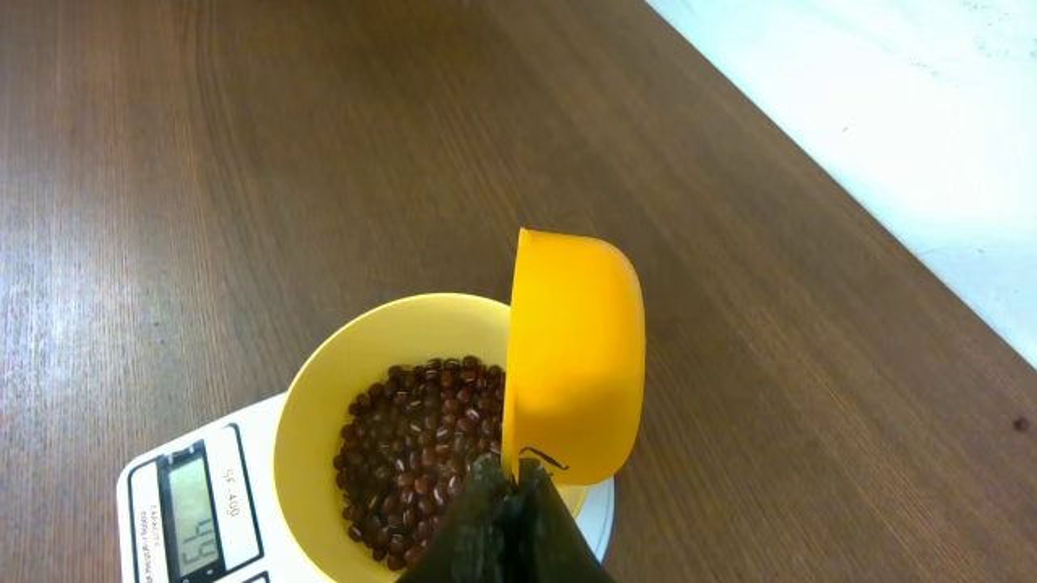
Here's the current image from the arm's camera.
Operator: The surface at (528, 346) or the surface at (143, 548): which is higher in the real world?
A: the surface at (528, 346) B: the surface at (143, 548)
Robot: A: the surface at (528, 346)
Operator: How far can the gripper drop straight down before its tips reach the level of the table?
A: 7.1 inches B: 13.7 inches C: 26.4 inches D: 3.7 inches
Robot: A: 7.1 inches
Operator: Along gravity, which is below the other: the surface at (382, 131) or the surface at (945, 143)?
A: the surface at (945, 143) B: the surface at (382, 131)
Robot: B: the surface at (382, 131)
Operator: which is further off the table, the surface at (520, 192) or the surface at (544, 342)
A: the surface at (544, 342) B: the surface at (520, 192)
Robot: A: the surface at (544, 342)
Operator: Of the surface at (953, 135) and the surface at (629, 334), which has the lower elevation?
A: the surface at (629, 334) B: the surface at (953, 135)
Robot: B: the surface at (953, 135)
